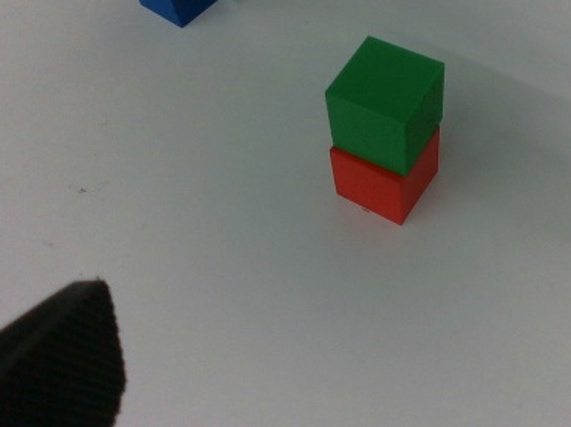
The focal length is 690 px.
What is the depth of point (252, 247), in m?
0.438
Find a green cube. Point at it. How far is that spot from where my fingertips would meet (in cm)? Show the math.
Where the fingertips would meet: pixel (397, 342), depth ~ 11.9 cm
Green cube: pixel (383, 93), depth ~ 37.5 cm
Ahead = object depth - fingertip depth = 37.5 - 11.9 = 25.6 cm
Right of the fingertips ~ 0.9 cm
Down from the fingertips ~ -6.6 cm
Straight-line distance = sqrt(ahead**2 + right**2 + down**2) = sqrt(25.6**2 + 0.9**2 + (-6.6)**2) = 26.5 cm
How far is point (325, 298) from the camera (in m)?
0.416
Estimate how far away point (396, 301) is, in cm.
41.3
